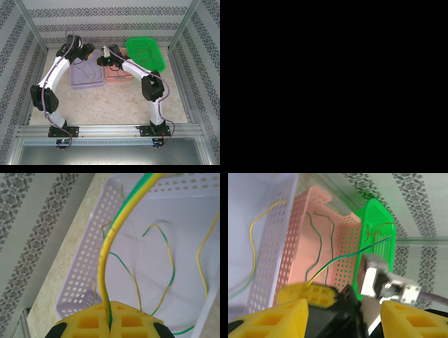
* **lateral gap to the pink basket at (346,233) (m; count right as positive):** 0.005
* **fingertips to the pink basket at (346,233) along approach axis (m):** 0.384
